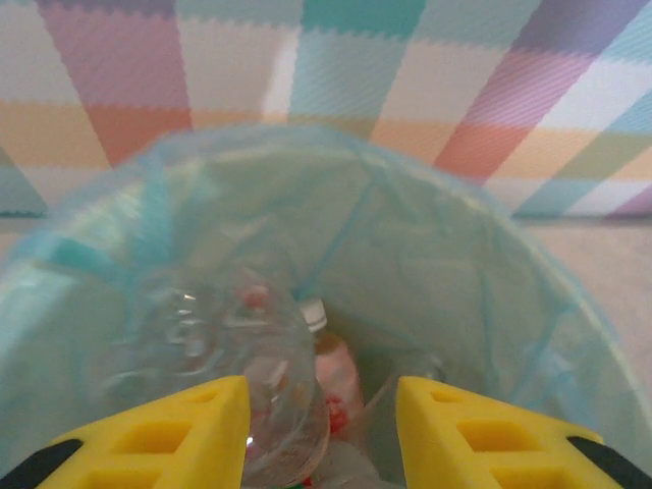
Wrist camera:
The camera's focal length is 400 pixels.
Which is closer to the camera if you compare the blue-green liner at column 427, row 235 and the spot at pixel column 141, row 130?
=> the blue-green liner at column 427, row 235
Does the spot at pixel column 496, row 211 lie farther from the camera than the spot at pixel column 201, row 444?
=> yes
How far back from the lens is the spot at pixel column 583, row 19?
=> 12.3 in
